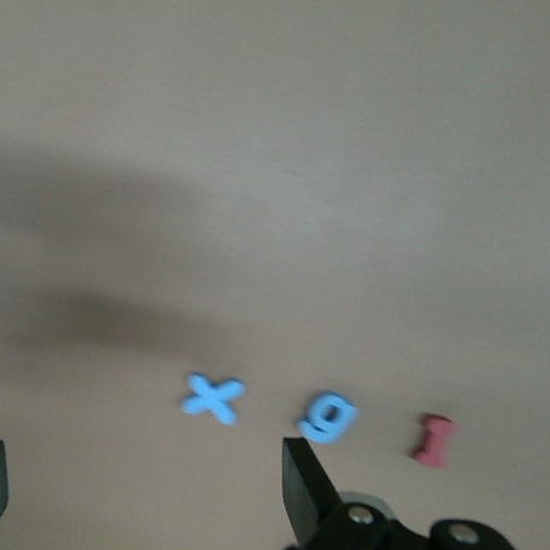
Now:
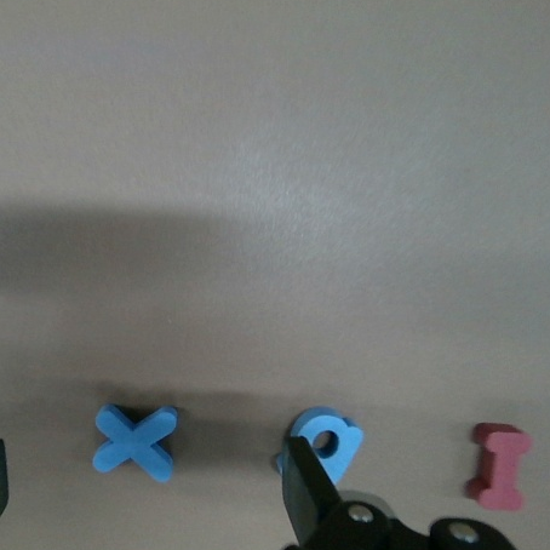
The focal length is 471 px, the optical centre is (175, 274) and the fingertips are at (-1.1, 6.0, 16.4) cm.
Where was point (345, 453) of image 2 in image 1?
[344, 422]
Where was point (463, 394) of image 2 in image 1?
[419, 392]
